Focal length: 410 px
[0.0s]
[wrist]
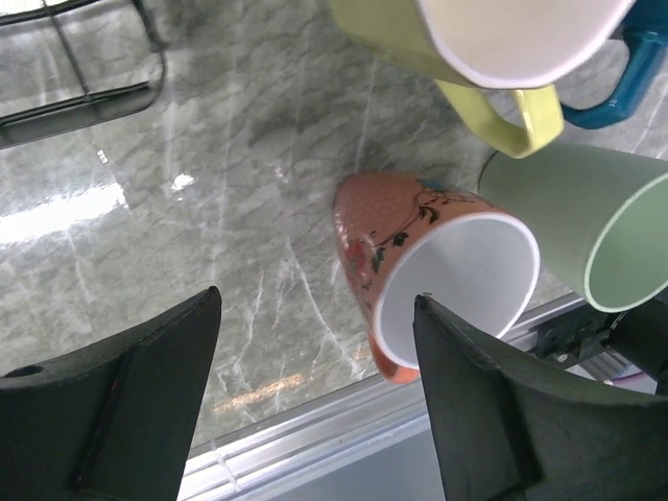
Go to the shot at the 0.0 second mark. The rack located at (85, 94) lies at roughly one hundred eighty-six millimetres from the camera.
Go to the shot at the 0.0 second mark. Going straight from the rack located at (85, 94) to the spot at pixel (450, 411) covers two hundred one millimetres.
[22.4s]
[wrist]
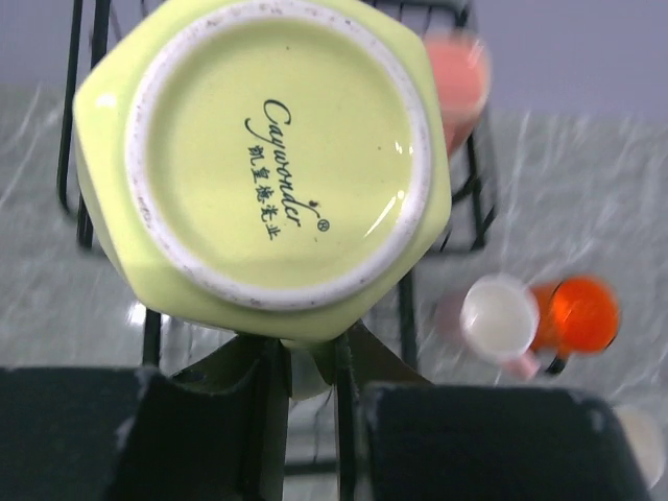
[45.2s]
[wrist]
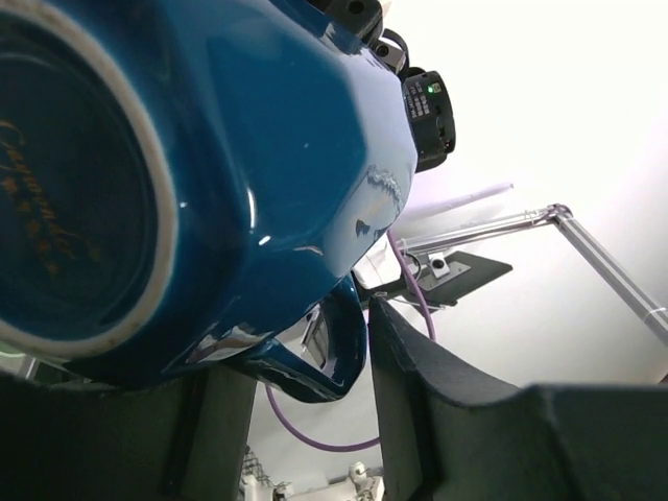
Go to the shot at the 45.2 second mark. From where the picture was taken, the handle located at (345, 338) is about one hundred forty-two millimetres away.
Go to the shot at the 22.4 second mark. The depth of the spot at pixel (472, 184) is two hundred ninety-three millimetres.
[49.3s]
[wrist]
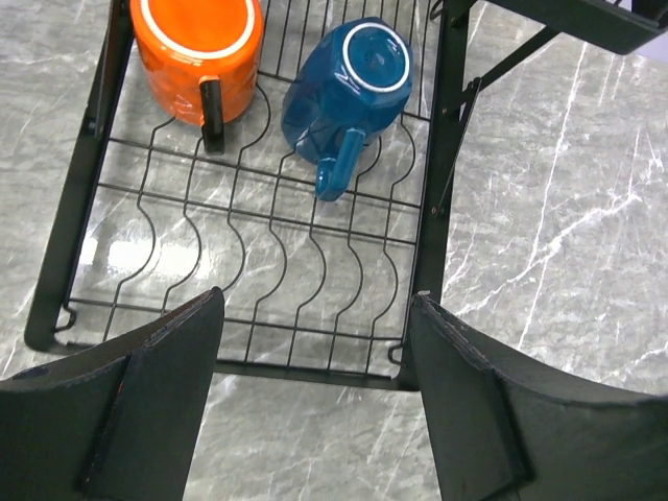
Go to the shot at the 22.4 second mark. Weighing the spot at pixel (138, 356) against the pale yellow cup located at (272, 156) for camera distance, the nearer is the pale yellow cup located at (272, 156).
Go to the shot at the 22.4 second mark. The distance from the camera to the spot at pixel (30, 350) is four hundred fifty-three millimetres.
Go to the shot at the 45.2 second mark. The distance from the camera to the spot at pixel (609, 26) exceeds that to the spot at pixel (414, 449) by seven hundred eight millimetres.
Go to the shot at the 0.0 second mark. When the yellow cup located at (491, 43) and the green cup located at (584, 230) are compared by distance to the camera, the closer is the yellow cup.
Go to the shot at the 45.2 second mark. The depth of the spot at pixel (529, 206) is one thousand sixty-seven millimetres.
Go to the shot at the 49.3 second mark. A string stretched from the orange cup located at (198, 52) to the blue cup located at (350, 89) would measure ninety-nine millimetres.
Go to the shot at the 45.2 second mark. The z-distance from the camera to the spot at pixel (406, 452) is seventy-two millimetres.
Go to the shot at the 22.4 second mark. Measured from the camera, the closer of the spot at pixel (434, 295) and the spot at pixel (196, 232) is the spot at pixel (196, 232).
